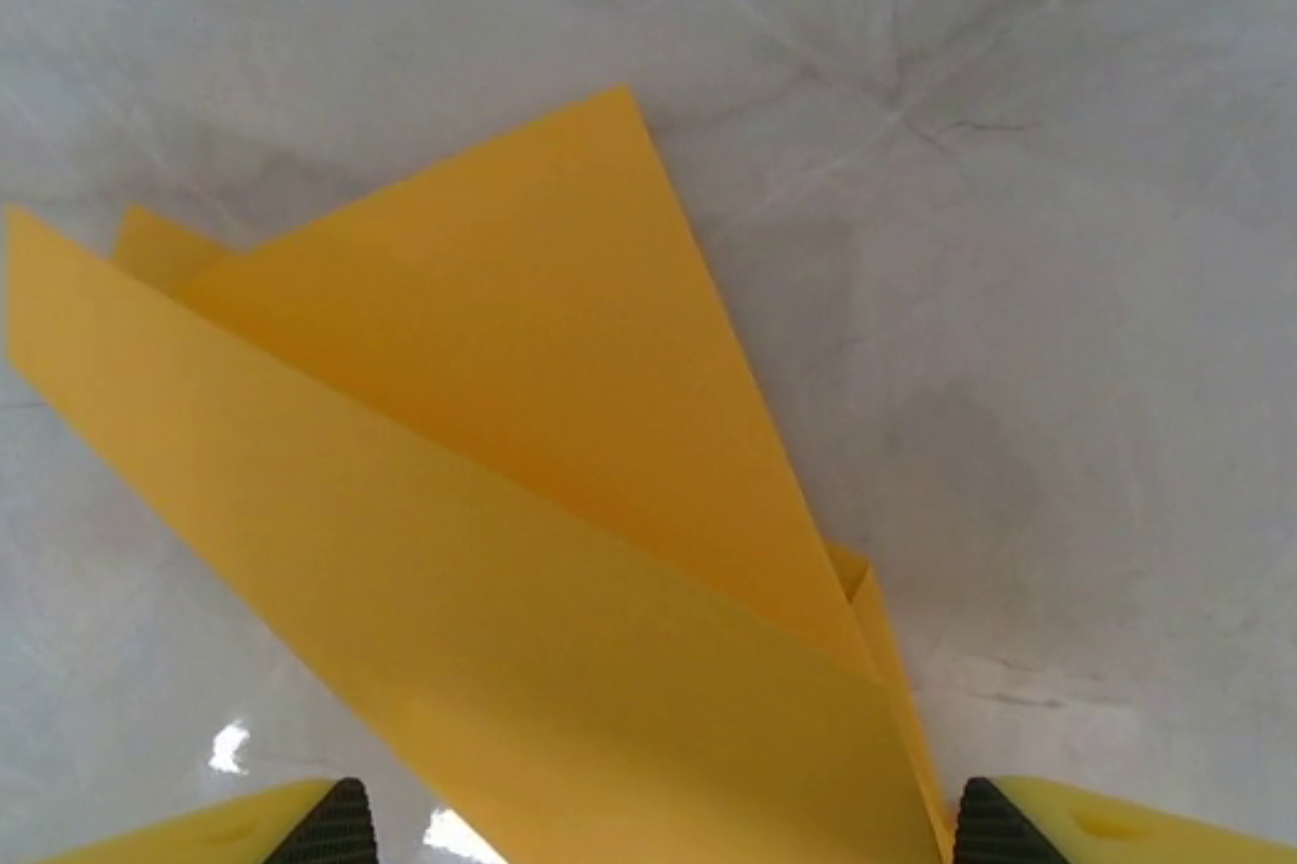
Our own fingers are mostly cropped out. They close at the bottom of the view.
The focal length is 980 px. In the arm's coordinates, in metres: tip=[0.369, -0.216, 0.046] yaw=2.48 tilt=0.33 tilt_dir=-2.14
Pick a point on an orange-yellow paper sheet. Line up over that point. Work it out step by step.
Orange-yellow paper sheet: pixel (456, 422)
Going straight down, the gripper lands at: (664, 781)
Offset right in the image ≈ -0.024 m
Offset up in the image ≈ 0.037 m
Image right, in the arm's axes = (cos(yaw), sin(yaw)) = (cos(2.48), sin(2.48)) = (-0.789, 0.614)
Image up, in the arm's axes = (-sin(yaw), cos(yaw)) = (-0.614, -0.789)
Move = offset right × image right + offset up × image up = -0.024 × (-0.789, 0.614) + 0.037 × (-0.614, -0.789) = (-0.004, -0.044) m
Target = tip + move = (0.369, -0.216) + (-0.004, -0.044) = (0.365, -0.260) m
Length of the move = √((-0.004)² + (-0.044)²) = 0.044 m
Already lined up (within 0.02 m)? 0.044 ≥ 0.02, so no
